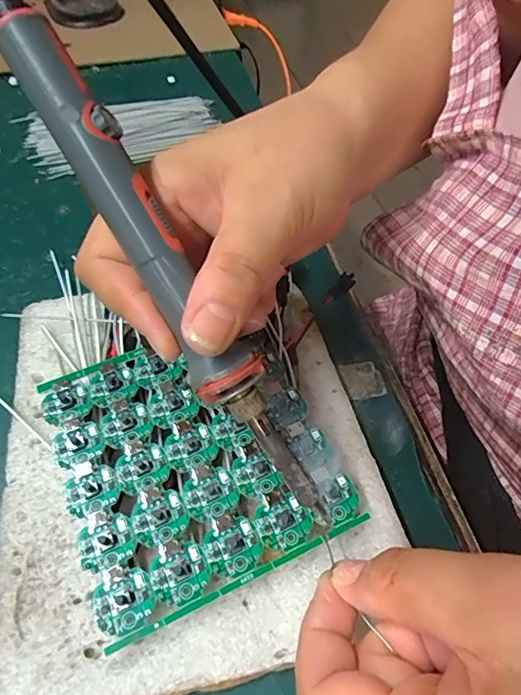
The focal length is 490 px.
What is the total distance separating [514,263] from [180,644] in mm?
189

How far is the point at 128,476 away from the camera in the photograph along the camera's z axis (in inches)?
7.91

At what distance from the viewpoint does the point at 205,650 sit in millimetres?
174

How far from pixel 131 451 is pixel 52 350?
90 millimetres

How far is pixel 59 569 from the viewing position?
193 millimetres

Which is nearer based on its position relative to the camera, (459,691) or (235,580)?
(459,691)

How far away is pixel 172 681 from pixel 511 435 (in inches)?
7.23

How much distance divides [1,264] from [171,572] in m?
0.238

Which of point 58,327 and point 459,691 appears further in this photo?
point 58,327

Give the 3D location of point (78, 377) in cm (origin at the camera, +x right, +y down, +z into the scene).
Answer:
(-8.6, 1.4, 23.0)

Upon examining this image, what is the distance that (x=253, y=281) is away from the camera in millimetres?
158

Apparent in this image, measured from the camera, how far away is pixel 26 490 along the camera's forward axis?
0.705 feet

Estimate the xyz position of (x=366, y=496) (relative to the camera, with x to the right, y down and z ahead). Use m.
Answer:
(0.046, 0.065, 0.209)

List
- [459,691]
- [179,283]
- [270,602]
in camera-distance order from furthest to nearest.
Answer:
[270,602] > [179,283] > [459,691]

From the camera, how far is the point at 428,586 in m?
0.136

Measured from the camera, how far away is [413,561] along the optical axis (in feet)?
0.478

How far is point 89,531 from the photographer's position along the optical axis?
0.622 ft

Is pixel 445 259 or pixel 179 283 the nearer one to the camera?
pixel 179 283

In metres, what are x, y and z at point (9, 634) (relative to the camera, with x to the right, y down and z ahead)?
(-0.092, 0.105, 0.179)

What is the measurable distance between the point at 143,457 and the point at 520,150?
0.202 metres

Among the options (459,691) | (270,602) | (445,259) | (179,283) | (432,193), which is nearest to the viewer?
(459,691)

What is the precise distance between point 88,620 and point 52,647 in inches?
0.55

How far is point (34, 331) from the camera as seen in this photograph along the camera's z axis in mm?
269
